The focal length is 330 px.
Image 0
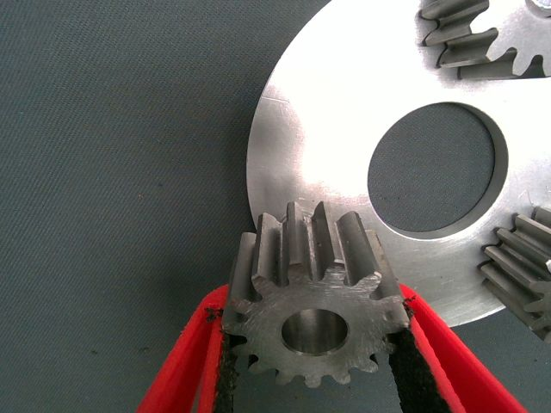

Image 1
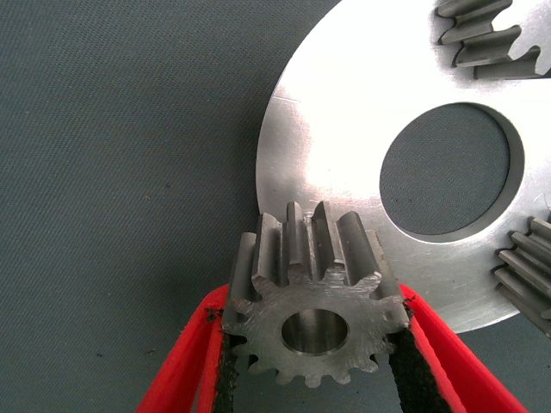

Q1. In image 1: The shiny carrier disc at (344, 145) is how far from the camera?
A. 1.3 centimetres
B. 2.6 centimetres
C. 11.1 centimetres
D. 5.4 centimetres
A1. C.

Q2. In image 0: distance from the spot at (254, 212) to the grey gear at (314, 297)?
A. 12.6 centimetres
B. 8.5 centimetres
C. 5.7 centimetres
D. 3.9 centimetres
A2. C.

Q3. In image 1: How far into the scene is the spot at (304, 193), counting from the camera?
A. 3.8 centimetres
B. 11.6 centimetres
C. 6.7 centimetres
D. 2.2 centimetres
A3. B.

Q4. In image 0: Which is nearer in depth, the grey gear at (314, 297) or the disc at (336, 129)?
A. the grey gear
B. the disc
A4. A.

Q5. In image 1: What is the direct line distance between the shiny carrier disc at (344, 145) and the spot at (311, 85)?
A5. 2.2 centimetres

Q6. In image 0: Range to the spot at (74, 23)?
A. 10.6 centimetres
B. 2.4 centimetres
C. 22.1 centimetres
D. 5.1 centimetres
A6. A.

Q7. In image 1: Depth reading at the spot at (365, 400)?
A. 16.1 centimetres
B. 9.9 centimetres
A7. A.

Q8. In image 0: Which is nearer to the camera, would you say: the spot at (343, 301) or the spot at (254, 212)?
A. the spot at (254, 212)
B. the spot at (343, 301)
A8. B.

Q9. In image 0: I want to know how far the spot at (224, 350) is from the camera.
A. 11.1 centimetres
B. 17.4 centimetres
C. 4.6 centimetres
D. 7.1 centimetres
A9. D.

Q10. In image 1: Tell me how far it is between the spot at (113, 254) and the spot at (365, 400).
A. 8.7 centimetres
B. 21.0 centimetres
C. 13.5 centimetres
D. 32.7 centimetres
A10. C.

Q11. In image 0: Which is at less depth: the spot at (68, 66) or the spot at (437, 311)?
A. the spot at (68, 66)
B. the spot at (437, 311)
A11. A.

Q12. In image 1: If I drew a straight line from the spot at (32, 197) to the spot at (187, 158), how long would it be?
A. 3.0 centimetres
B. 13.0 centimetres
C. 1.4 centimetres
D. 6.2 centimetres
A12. D.

